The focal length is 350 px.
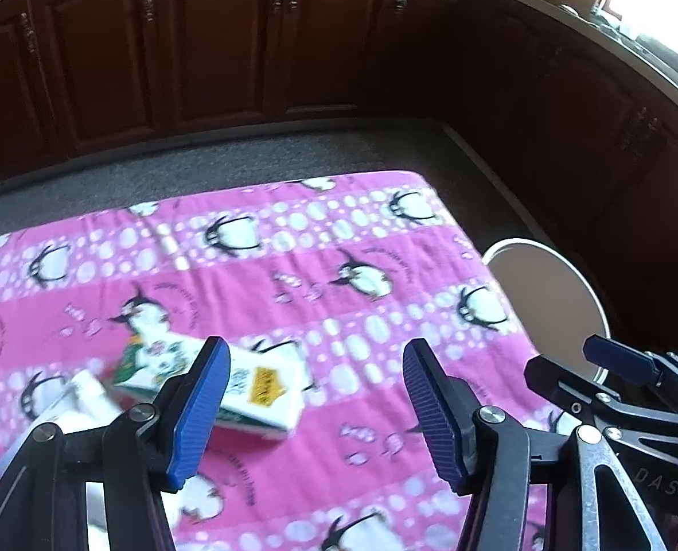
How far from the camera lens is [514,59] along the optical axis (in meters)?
1.023

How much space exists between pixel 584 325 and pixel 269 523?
1.839 ft

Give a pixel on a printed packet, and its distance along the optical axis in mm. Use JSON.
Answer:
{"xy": [252, 389], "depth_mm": 206}

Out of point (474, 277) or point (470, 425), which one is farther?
point (474, 277)

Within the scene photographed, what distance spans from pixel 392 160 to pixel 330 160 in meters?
0.255

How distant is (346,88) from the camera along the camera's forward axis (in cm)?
124.6

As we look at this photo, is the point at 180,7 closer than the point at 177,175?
Yes

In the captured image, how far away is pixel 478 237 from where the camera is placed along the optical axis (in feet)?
3.850

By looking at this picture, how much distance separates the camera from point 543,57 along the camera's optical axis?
908 millimetres

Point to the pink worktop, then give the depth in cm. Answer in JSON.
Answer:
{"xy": [320, 253], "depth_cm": 32.7}

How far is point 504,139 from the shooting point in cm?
123.2

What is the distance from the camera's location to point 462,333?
29.7 centimetres

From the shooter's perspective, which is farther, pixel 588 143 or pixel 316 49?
pixel 316 49

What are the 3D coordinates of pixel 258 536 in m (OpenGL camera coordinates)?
(-0.049, -0.171, -0.180)

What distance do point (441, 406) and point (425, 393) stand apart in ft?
0.039

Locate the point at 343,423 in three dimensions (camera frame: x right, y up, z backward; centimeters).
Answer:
(0.4, -10.6, -24.0)

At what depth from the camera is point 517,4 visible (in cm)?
88.7

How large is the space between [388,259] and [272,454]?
7.98 inches

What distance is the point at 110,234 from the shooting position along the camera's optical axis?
0.967ft
